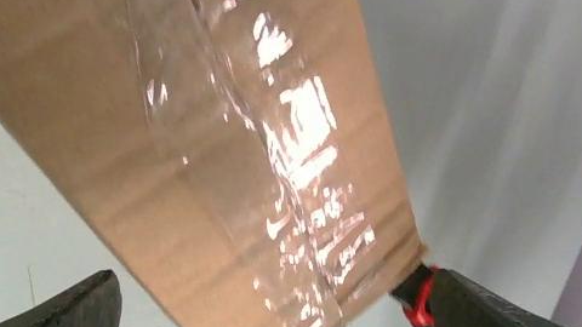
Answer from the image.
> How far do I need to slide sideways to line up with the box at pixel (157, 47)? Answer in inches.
Left 1.1 inches.
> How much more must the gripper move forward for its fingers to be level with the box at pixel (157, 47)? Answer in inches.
1.2 inches.
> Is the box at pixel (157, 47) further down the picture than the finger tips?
No.
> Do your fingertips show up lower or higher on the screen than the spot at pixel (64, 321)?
Higher.
